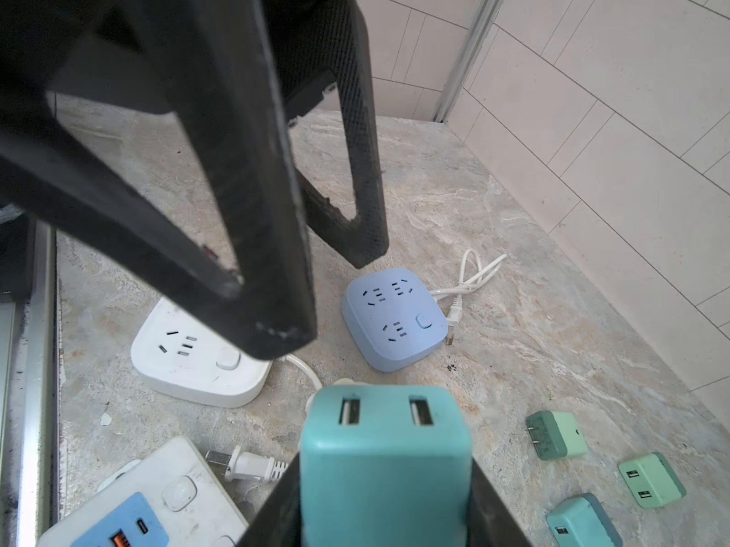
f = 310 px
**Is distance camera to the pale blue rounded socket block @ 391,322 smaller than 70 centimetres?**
Yes

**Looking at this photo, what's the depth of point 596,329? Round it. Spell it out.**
Forty-six centimetres

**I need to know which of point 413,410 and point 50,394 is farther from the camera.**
Point 50,394

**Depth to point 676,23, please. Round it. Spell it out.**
Forty-five centimetres

